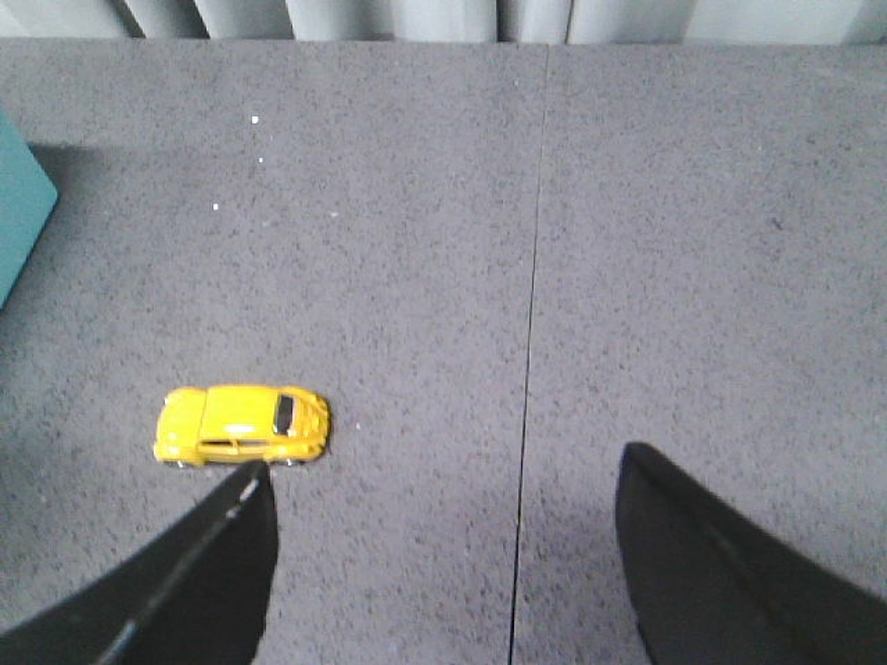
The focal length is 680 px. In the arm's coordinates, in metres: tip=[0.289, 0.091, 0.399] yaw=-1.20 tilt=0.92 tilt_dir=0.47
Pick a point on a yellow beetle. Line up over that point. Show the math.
Yellow beetle: pixel (243, 426)
Where the gripper would land: (528, 663)
Offset right in the image ≈ -0.154 m
Offset up in the image ≈ 0.124 m
Image right, in the arm's axes = (cos(yaw), sin(yaw)) = (cos(-1.20), sin(-1.20)) = (0.362, -0.932)
Image up, in the arm's axes = (-sin(yaw), cos(yaw)) = (0.932, 0.362)
Move = offset right × image right + offset up × image up = -0.154 × (0.362, -0.932) + 0.124 × (0.932, 0.362) = (0.060, 0.188) m
Goal = tip + move = (0.289, 0.091) + (0.060, 0.188) = (0.349, 0.279) m
Distance to move = √(0.060² + 0.188²) = 0.197 m
Lined up already (within 0.02 m)? 0.197 ≥ 0.02, so no
